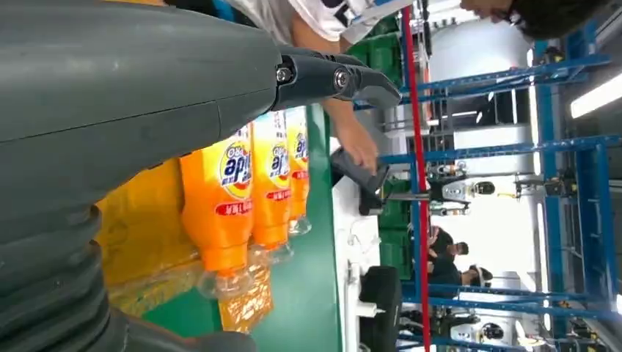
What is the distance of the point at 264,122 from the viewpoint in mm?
416

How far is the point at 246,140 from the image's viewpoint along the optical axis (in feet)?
1.26

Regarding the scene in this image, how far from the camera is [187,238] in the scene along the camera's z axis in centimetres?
37.2

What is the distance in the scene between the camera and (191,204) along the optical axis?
34.7 cm

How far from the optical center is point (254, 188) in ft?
1.39
